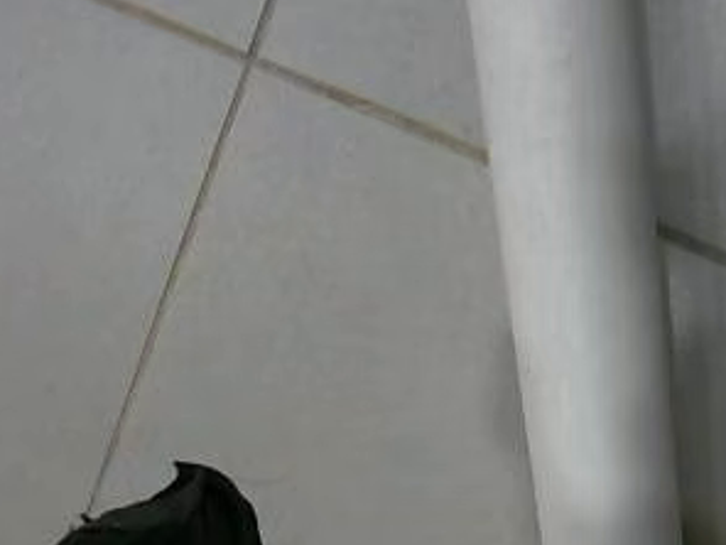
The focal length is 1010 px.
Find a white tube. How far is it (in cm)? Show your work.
Pixel: (599, 536)
Edges: (526, 419), (667, 400)
Size in pixels = √((667 - 526)² + (419 - 400)²) = 142 px
Real size ≈ 2.5 cm
Depth = focal length · real size / size in pixels = 1010 · 2.5 / 142 = 17.8 cm
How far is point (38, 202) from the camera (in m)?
0.230
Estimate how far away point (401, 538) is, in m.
0.222
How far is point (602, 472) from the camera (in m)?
0.177
